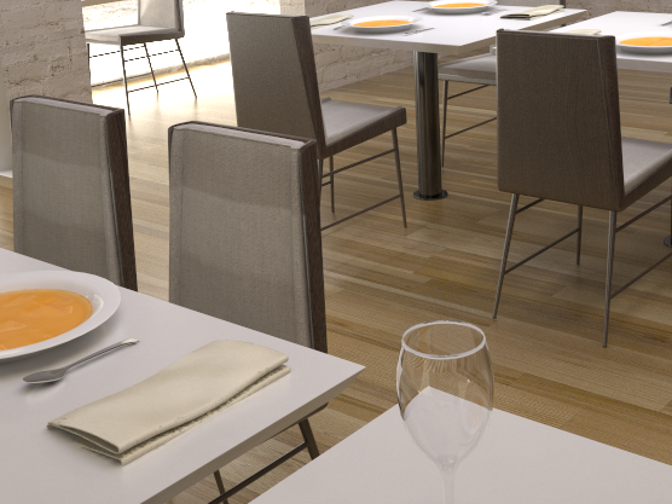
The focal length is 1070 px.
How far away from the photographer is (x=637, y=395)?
9.37ft

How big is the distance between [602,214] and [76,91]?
271cm

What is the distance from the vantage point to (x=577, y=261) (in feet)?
12.3

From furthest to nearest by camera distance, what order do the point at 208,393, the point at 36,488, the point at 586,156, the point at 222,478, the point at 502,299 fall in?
the point at 502,299, the point at 586,156, the point at 222,478, the point at 208,393, the point at 36,488

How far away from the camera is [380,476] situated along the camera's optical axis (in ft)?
3.84

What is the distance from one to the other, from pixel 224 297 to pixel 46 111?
2.18ft

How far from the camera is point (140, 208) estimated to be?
466cm

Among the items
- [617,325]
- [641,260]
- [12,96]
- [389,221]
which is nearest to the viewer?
[617,325]

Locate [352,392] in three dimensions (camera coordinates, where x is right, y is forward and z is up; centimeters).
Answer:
(5, 298, -38)

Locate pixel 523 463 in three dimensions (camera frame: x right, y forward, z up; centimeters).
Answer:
(20, 117, -23)

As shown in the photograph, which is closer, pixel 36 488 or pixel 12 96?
pixel 36 488

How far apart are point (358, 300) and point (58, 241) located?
4.35 feet

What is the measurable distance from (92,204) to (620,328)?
5.51 ft

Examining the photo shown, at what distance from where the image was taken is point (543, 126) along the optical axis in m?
3.07

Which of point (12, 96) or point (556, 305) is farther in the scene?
point (12, 96)

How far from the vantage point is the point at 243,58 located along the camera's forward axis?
3.79 m

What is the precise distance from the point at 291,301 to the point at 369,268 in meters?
1.82

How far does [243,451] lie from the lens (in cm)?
129

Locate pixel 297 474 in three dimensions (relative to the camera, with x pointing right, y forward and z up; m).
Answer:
(-0.04, 1.18, -0.24)

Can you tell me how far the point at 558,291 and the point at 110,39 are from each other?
12.3 feet

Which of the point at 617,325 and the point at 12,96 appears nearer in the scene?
the point at 617,325

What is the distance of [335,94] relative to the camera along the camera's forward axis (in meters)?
6.66

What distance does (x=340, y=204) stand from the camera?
4543 millimetres
